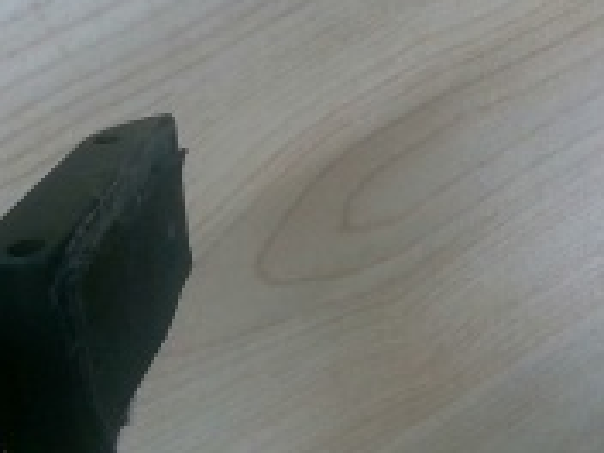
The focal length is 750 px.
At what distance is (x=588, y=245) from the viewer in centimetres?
16.3

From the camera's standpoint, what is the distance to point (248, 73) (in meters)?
0.16

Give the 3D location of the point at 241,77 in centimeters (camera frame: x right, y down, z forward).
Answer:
(-1.3, -3.3, 16.5)

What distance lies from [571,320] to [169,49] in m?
0.11

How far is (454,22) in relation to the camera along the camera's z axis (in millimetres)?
161

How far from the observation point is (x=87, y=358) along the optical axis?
0.08m

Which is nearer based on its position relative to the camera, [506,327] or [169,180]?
[169,180]

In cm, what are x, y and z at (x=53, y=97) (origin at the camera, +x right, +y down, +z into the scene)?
(-5.3, -2.8, 16.7)

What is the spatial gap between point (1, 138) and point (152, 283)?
0.09 metres

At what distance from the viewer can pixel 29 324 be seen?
0.08 m

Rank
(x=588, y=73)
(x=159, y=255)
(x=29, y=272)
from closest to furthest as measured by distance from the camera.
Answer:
(x=29, y=272), (x=159, y=255), (x=588, y=73)

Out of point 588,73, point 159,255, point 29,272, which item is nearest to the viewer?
point 29,272

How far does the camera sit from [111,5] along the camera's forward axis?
165 mm

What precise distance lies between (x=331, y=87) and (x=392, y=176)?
24mm

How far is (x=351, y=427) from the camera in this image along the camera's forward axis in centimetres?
16.8

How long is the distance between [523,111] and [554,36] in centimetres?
1.9

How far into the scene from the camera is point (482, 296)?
6.49 inches

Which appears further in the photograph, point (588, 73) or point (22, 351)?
point (588, 73)

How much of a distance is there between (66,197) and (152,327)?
2.0 cm

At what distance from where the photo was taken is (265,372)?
0.552ft

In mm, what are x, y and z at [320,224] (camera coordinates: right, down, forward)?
(5, -1, 166)

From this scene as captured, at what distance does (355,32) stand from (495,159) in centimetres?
4.2
